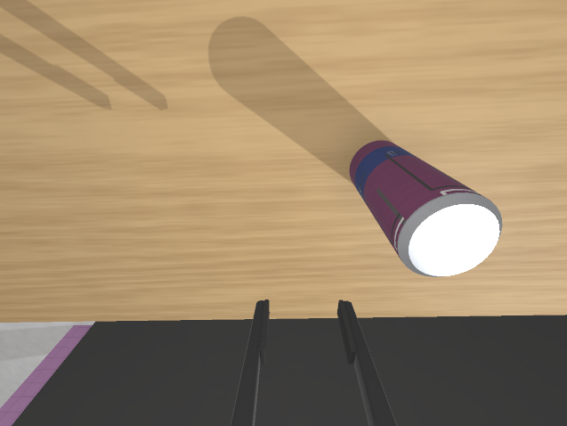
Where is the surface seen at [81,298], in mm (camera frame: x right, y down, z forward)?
(-272, 114, 343)

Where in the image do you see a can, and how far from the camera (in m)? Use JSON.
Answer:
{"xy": [425, 210], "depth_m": 0.127}

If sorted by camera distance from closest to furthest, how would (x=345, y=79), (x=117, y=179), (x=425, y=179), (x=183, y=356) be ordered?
1. (x=425, y=179)
2. (x=345, y=79)
3. (x=117, y=179)
4. (x=183, y=356)

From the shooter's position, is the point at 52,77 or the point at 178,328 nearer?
the point at 52,77

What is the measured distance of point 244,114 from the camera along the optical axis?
9.12 inches

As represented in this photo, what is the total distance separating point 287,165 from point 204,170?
0.275 feet

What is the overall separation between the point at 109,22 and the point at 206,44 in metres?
0.076

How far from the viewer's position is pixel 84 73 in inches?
8.62

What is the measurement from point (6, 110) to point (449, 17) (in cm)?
38.9

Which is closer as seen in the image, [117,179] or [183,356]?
[117,179]

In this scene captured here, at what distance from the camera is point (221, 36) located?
205 mm

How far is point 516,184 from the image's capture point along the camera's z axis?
0.257 m

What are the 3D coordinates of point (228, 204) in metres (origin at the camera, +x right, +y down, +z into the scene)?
(-0.059, -0.009, 0.274)

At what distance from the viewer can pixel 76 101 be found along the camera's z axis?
0.752ft

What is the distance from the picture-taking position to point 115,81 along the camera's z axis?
22.1cm

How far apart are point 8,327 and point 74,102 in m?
1.794

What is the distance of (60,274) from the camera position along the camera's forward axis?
0.324 metres

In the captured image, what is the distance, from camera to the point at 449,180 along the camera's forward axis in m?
0.140
